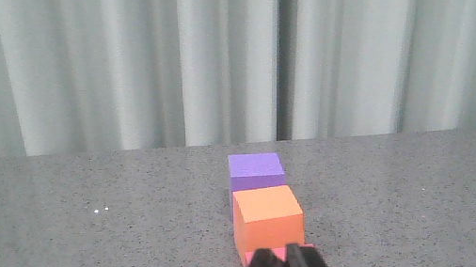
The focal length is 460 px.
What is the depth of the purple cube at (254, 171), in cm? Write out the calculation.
Real size ~ 6.1 cm
Edge pixels: (229, 173), (283, 169)
Apparent size = sqrt((283 - 229)**2 + (173 - 169)**2) = 54 px
Distance = focal length * real size / apparent size = 460 * 6.1 / 54 = 52.0 cm
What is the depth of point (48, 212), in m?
0.545
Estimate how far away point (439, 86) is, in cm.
79.7
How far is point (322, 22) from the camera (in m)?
0.703
